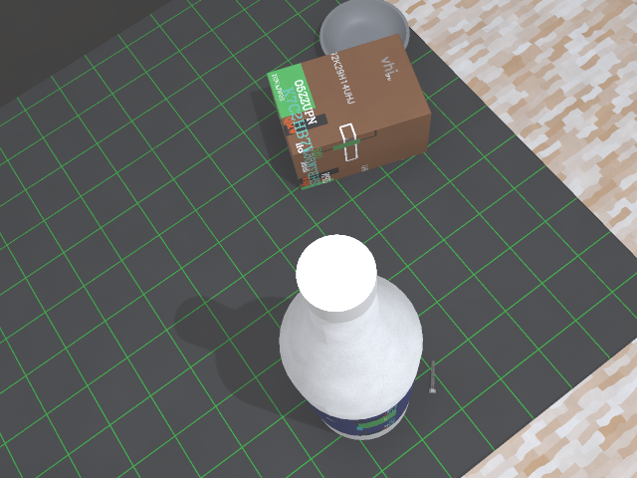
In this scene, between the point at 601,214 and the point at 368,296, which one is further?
the point at 601,214

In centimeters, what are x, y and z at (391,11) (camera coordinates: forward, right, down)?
(63.5, 6.9, -21.3)

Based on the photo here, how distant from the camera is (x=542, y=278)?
1.805ft

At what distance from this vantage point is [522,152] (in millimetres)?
591

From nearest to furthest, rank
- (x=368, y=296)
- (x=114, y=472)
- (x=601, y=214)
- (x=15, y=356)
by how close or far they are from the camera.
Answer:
(x=368, y=296), (x=114, y=472), (x=15, y=356), (x=601, y=214)

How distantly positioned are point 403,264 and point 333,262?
31.9cm

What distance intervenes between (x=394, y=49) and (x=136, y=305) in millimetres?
304

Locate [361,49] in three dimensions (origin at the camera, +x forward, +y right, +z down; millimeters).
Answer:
(564, 36, -158)

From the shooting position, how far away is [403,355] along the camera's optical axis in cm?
33.4

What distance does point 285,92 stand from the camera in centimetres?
55.6

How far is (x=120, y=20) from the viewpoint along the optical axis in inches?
33.90

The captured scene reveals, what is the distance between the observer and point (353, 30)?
2.123 feet

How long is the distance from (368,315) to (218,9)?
1.617ft

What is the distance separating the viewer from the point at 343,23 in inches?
25.44

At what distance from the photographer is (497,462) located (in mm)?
1374

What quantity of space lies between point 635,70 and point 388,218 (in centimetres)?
135.6

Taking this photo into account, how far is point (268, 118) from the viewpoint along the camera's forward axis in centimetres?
62.6

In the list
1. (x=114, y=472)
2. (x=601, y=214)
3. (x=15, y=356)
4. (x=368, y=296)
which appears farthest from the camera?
(x=601, y=214)

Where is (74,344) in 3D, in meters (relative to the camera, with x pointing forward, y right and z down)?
(0.566, -0.204, 0.088)

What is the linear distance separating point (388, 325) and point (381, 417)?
104mm
